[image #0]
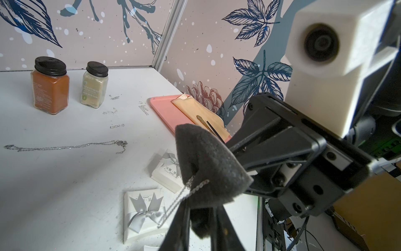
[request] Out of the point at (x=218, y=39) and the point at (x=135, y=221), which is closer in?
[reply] the point at (x=135, y=221)
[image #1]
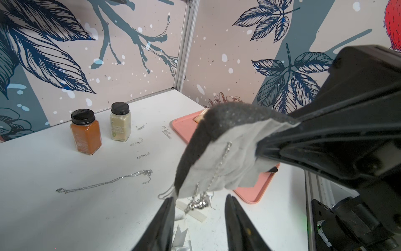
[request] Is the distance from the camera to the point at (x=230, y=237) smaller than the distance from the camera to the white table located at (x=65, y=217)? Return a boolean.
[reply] true
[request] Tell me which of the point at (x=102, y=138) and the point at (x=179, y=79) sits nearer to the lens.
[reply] the point at (x=102, y=138)
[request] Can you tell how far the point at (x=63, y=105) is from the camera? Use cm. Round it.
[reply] 43 cm
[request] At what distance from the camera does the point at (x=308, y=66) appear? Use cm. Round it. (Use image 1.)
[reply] 51 cm
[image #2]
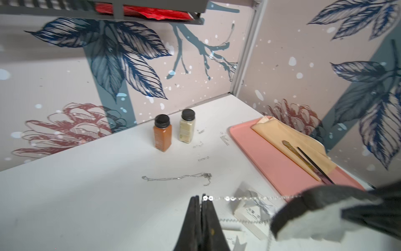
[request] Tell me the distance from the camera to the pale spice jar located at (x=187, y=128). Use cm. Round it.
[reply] 44 cm
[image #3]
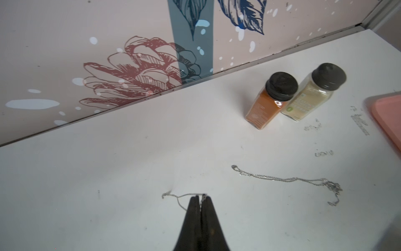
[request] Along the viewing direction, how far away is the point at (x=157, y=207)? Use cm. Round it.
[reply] 23 cm
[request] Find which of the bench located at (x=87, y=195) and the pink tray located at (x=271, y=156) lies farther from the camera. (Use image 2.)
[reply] the pink tray
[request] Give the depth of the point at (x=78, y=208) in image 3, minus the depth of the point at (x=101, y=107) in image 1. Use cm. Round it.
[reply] -30 cm
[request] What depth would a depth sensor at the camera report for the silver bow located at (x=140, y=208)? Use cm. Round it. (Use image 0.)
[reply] 26 cm
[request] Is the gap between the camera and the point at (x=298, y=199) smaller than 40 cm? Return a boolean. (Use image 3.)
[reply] true
